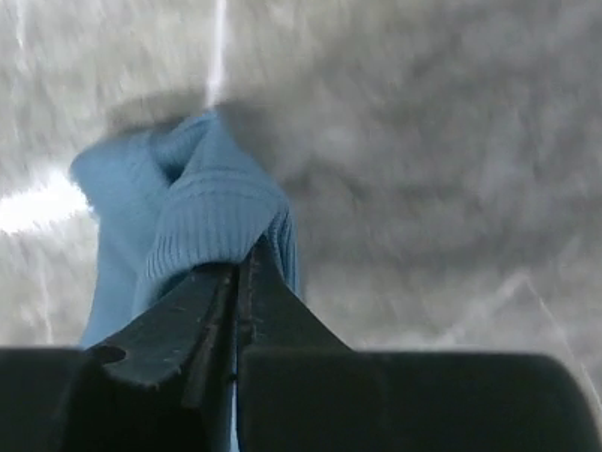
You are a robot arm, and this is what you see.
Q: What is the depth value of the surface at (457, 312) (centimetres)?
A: About 16.1 centimetres.
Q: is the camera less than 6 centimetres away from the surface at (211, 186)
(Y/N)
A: N
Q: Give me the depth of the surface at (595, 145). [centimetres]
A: The surface at (595, 145) sits about 13.9 centimetres away.
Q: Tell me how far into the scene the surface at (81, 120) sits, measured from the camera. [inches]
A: Around 5.4 inches.
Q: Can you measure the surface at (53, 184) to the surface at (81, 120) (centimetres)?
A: Straight line: 2.0 centimetres.
